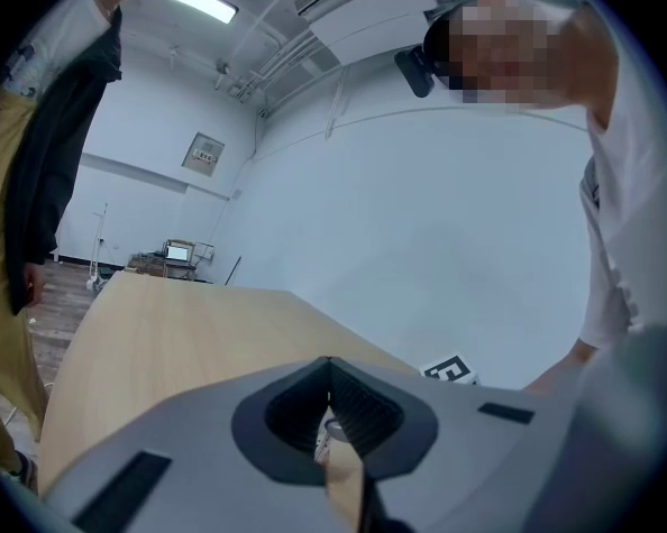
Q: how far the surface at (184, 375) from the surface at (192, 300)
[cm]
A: They're about 39 cm apart.
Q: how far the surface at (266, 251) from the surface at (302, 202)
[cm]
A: They're about 56 cm apart.
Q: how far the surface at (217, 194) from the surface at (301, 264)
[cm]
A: They're about 210 cm apart.
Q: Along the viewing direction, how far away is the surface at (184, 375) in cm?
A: Roughly 24 cm from the viewpoint.
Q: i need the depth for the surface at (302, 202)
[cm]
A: Close to 129 cm.
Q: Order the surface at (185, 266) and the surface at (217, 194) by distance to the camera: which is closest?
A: The surface at (185, 266) is nearer.
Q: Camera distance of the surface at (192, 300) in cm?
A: Looks like 53 cm.
